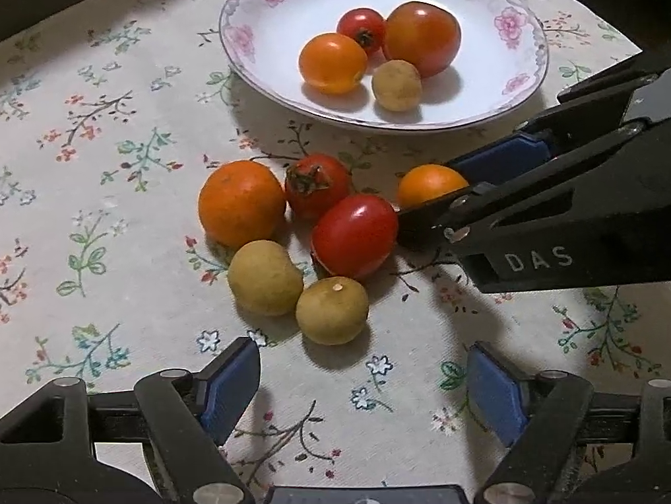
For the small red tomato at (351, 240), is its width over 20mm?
yep

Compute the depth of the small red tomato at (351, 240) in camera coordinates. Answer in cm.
18.4cm

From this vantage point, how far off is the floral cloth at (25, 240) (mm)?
191mm

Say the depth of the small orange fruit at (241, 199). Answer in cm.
18.7cm

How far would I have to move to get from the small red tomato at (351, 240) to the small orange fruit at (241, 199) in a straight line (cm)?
4.6cm

